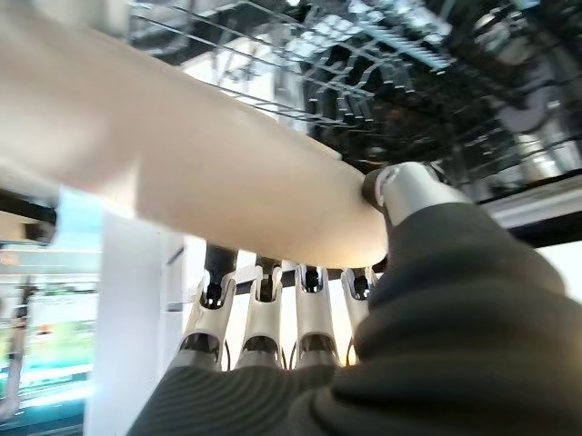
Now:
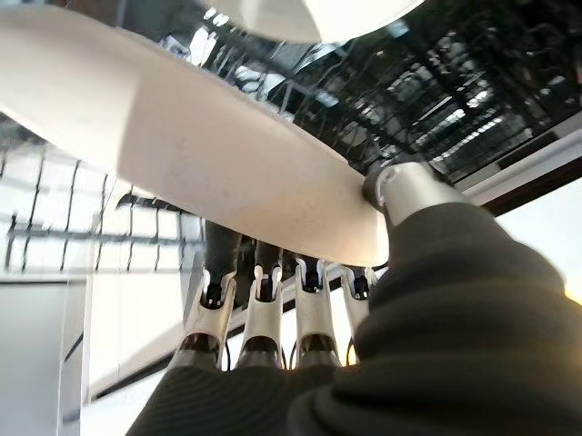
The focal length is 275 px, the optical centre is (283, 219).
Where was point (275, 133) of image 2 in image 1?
moved
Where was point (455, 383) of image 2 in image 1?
on the gripper
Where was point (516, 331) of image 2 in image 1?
on the gripper
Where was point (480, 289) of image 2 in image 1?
on the gripper
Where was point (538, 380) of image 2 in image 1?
on the gripper
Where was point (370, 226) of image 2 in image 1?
moved
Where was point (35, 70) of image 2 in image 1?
out of view
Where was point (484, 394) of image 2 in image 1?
on the gripper
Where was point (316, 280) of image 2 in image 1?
on the gripper
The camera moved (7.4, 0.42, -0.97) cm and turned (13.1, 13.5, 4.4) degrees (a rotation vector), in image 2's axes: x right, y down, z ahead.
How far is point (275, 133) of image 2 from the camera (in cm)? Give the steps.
Same point in image 1: it moved, so can't triangulate
Estimated depth ~ 8.1 cm
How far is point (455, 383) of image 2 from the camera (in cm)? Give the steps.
Same point in image 1: it moves with the camera, so can't triangulate
Estimated depth ~ 3.9 cm
